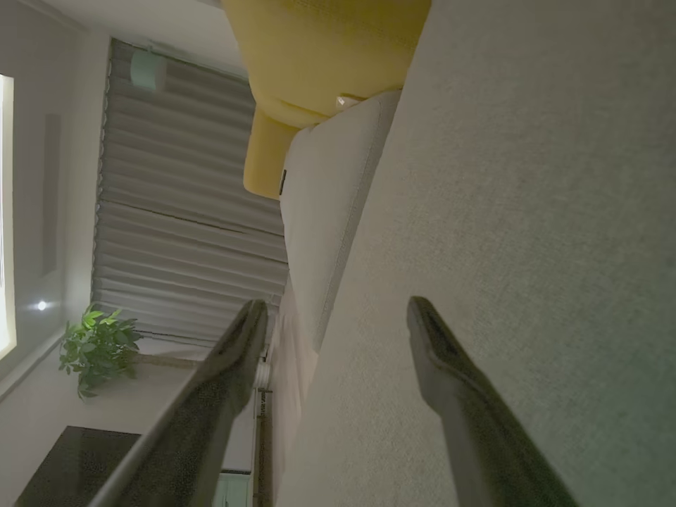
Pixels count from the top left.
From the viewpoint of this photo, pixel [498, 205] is 0.2 metres away.
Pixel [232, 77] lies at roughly 3.5 metres from the camera.
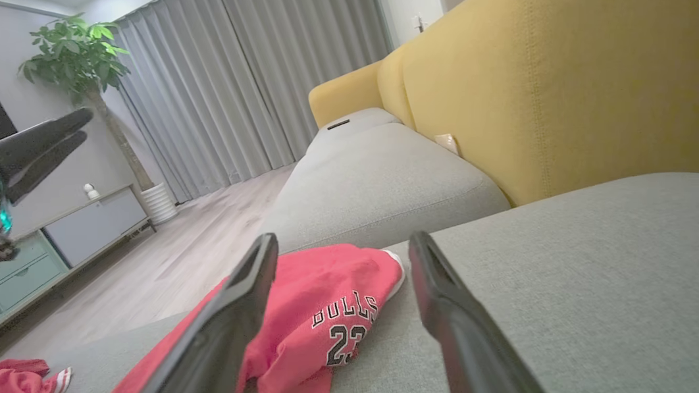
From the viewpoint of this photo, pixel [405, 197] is 0.7 metres away.
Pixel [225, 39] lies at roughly 3.5 metres from the camera.
